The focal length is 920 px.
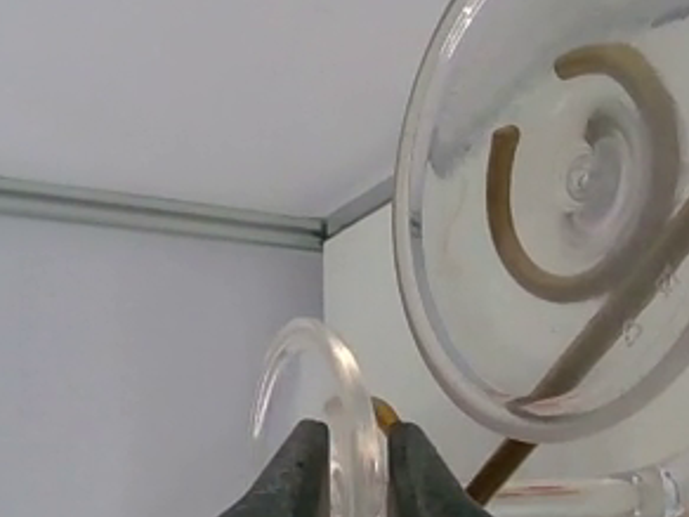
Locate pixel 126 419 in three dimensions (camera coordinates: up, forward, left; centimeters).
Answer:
(-16.1, 91.6, 21.8)

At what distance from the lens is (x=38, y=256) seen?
0.92 meters

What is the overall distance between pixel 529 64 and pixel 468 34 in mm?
11

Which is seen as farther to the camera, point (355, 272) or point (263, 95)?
point (355, 272)

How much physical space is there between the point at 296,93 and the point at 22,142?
25.3cm

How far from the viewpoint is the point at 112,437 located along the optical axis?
0.91m

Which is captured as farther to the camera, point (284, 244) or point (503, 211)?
point (284, 244)

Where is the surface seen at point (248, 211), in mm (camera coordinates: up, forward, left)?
(49, 985, 101)

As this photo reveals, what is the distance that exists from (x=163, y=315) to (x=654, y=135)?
88.3 cm

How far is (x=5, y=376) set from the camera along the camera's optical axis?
0.88 m

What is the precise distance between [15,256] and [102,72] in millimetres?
302

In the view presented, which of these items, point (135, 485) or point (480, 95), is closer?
point (480, 95)

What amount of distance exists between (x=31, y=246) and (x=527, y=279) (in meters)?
0.86

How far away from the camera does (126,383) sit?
925 mm

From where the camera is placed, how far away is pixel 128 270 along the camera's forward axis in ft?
3.13

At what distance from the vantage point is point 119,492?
898 millimetres

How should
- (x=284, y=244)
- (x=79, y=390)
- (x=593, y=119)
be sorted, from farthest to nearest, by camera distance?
(x=284, y=244), (x=79, y=390), (x=593, y=119)

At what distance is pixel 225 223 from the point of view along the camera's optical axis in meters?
0.99

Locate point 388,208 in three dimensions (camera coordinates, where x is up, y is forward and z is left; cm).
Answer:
(4.6, 87.4, -4.1)

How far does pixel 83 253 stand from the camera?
936 mm

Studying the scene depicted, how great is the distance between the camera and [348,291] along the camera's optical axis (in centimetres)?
92.9

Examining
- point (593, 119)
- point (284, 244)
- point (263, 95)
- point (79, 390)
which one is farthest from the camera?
point (284, 244)
